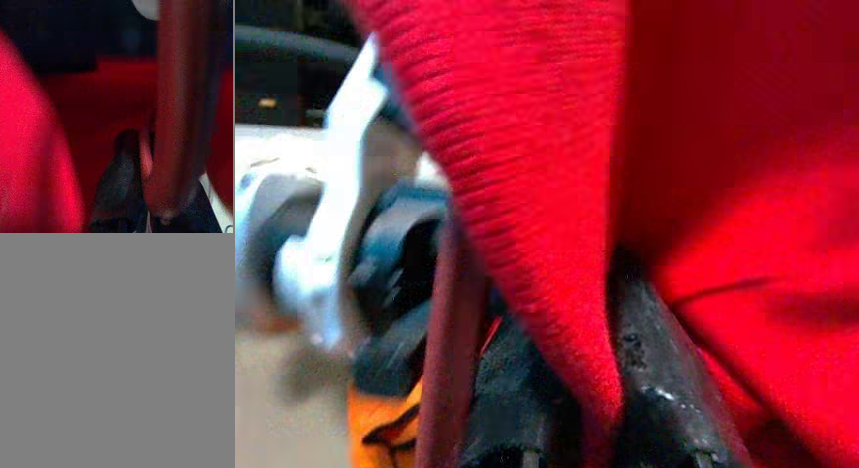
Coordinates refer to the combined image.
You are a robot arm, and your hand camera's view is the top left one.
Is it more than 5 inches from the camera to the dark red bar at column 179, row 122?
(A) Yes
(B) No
(B)
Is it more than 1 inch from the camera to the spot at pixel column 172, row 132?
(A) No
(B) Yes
(B)
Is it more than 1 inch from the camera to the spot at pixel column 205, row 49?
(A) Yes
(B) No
(A)
